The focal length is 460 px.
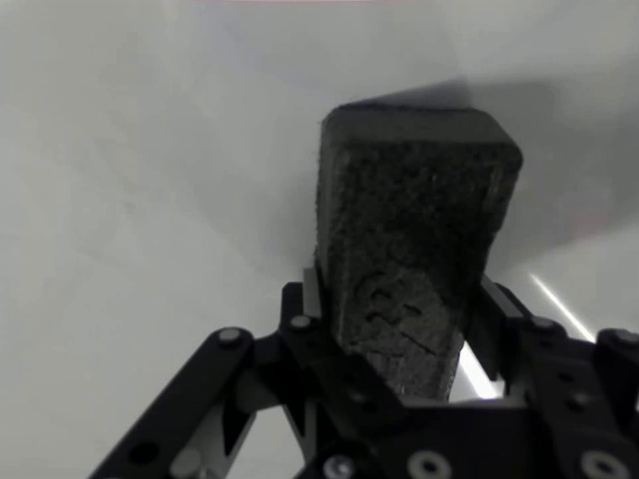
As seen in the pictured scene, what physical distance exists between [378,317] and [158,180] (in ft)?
0.35

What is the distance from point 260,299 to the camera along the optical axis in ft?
0.72

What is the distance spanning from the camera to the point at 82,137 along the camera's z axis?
17.8 cm

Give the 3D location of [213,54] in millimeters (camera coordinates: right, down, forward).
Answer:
(-39, -68, 166)

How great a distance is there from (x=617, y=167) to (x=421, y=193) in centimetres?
10.4

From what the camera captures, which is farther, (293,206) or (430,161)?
(293,206)

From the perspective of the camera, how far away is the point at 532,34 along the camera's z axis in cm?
16.9

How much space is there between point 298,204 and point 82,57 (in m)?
0.10

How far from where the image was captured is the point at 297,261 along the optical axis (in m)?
0.21

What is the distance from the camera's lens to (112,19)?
15.7cm

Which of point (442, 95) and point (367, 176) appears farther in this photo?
point (442, 95)

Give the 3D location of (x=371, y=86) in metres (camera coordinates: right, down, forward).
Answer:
(0.020, -0.059, 0.175)

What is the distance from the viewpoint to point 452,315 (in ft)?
0.58

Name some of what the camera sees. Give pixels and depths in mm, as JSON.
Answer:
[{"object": "dark block", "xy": [411, 219], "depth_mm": 156}]

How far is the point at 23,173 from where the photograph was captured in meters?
0.18

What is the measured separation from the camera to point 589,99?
0.599 feet

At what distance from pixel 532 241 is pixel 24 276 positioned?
236 mm

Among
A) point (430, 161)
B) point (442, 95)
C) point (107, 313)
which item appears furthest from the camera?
point (107, 313)
